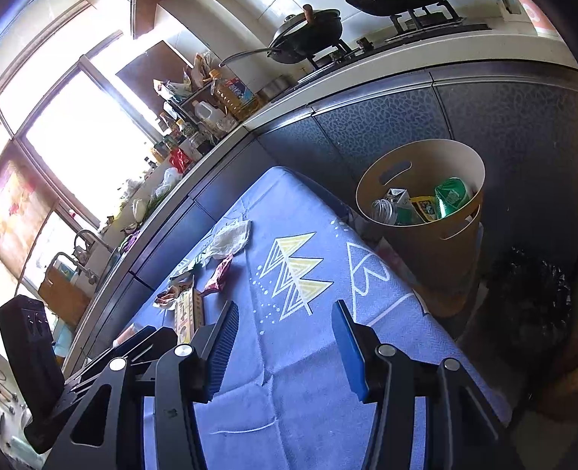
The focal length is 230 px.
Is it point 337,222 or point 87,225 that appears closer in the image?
point 337,222

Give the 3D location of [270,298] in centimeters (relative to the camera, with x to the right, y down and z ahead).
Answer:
(-2.2, 7.7, 27.5)

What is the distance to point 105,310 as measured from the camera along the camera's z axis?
0.696 metres

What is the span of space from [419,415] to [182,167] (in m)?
1.356

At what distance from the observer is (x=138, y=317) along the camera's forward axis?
58.2 cm

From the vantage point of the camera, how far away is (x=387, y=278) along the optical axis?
188 mm

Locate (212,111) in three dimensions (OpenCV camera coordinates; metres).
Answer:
(-0.404, -0.667, 1.070)

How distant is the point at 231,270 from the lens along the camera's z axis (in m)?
0.375

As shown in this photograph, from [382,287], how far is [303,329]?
0.292 feet

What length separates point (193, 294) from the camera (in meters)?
0.365

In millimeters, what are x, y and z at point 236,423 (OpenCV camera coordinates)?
(-54, 199, 182)

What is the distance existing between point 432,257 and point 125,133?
1.641 m

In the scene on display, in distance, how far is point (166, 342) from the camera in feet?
0.466

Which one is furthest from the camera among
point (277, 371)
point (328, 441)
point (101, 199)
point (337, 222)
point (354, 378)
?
point (101, 199)

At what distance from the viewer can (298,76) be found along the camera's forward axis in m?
1.031

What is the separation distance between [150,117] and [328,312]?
1.560m

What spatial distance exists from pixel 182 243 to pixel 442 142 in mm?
888

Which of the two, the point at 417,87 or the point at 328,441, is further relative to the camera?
the point at 417,87

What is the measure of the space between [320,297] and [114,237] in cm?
134.6

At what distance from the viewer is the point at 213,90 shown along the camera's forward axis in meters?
0.962

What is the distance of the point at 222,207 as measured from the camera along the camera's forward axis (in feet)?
2.985

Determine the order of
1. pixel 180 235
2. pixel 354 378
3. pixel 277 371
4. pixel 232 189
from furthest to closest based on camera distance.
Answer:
pixel 232 189 → pixel 180 235 → pixel 277 371 → pixel 354 378

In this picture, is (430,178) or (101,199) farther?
(101,199)
